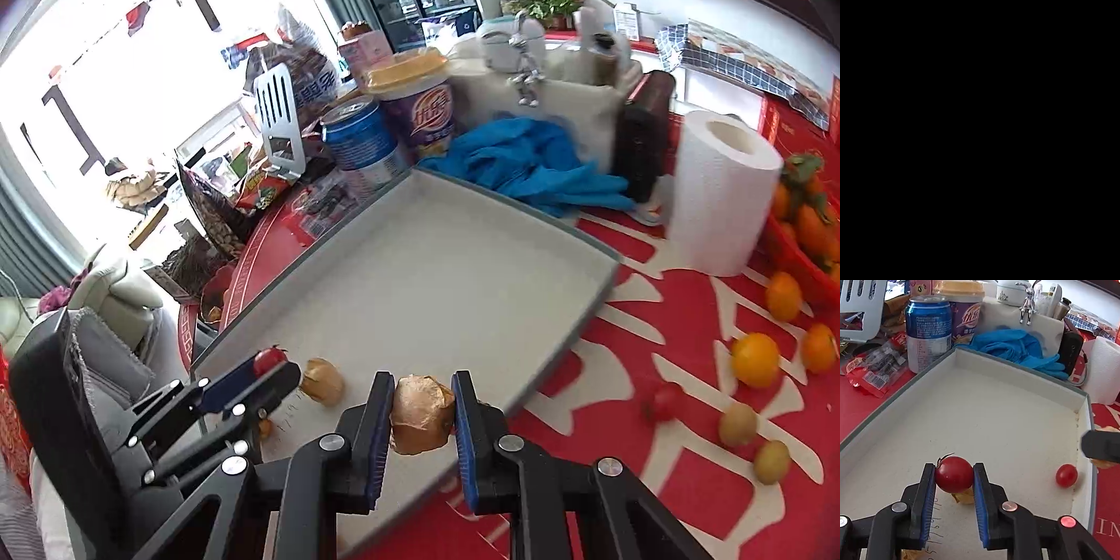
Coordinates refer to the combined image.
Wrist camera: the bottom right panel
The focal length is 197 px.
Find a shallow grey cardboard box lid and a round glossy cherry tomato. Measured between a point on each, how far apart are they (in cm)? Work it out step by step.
Shallow grey cardboard box lid: at (862, 432), depth ≈ 16.7 cm
Round glossy cherry tomato: at (953, 474), depth ≈ 10.9 cm
Difference across the image ≈ 8.6 cm
Depth difference = 16.7 − 10.9 = 5.8 cm
Total distance = √(difference across the image² + depth difference²) = √(8.6² + 5.8²) = 10.4 cm
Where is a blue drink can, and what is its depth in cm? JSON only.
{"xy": [928, 333], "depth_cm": 23.3}
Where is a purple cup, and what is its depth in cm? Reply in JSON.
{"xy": [965, 320], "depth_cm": 26.8}
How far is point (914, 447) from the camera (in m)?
0.187
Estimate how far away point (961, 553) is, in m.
0.121
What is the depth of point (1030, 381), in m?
0.256
